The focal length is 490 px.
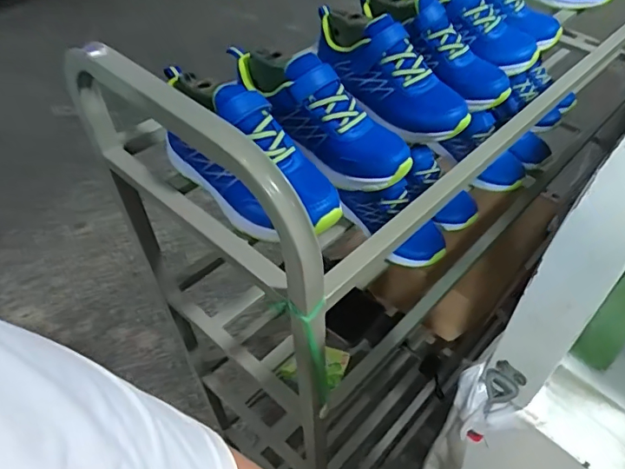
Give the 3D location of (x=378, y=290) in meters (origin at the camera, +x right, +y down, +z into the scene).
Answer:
(0.125, 0.104, 0.898)

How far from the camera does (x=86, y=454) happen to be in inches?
7.78

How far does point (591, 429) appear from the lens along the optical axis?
33.8 cm

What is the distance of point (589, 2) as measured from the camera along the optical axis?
735 mm

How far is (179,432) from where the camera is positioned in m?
0.265

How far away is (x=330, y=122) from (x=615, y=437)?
344 millimetres

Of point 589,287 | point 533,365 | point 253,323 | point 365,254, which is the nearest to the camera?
point 589,287

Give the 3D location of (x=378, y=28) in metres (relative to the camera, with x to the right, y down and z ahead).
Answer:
(0.068, -0.208, 0.495)

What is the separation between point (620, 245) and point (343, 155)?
26.3 cm

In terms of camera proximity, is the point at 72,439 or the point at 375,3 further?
the point at 375,3

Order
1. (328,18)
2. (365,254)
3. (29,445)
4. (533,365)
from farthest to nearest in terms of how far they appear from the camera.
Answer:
(328,18)
(365,254)
(533,365)
(29,445)

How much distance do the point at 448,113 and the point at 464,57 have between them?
0.304ft

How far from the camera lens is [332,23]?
54.0 centimetres

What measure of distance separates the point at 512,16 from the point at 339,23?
25.0 cm

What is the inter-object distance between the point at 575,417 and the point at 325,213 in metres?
0.251

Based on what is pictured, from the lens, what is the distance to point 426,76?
0.506m

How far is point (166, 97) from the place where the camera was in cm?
36.2

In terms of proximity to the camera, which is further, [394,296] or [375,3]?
[394,296]

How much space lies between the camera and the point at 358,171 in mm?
448

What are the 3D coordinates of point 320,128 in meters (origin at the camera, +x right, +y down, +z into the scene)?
(0.009, -0.096, 0.451)

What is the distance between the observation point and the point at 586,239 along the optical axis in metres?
0.245

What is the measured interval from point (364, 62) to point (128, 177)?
25.7 cm

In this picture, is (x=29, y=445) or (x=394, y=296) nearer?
(x=29, y=445)
